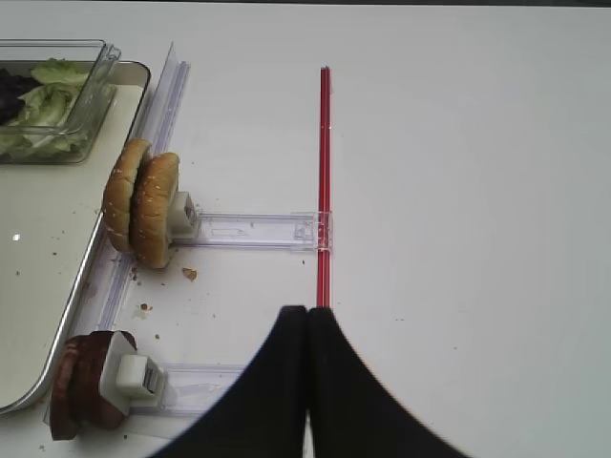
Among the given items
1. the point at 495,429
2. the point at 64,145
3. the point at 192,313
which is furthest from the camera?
the point at 64,145

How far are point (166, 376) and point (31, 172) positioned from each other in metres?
0.242

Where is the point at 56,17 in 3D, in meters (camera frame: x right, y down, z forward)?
(-0.310, -0.243, 0.579)

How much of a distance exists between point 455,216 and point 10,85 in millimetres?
446

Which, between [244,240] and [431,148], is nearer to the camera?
[244,240]

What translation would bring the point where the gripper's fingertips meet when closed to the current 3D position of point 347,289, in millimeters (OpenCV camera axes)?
(30, 33, 237)

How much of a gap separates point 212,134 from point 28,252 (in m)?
0.191

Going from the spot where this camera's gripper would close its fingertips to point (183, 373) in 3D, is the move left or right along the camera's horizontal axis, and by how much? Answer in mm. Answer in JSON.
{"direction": "left", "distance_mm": 86}

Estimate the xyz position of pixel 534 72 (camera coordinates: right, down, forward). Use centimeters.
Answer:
(25.1, -15.8, 52.2)

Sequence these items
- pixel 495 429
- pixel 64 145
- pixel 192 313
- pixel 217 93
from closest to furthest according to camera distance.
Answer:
pixel 495 429
pixel 192 313
pixel 64 145
pixel 217 93

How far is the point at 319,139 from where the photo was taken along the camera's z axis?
0.459 meters

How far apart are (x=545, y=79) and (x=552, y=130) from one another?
8.1 centimetres

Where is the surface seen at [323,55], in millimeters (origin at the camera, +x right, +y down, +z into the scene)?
(17, -184, 540)

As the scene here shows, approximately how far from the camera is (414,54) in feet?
1.779

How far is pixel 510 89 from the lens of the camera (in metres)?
0.506

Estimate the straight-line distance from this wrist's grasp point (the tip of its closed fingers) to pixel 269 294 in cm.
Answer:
24.3

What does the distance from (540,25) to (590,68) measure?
8.9cm

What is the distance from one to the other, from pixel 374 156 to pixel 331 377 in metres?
0.378

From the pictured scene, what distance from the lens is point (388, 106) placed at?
0.489 m

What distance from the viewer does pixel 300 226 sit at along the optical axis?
15.60 inches

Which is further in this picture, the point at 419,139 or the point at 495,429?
the point at 419,139

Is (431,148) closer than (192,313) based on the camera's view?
No

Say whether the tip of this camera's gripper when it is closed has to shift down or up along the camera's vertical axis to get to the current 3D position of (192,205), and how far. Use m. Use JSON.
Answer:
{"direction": "up", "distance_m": 0.032}

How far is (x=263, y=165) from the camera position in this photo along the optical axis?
1.437 feet

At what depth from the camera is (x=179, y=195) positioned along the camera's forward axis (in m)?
0.359

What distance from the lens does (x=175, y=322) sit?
0.346 m

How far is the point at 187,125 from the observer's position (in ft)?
1.546
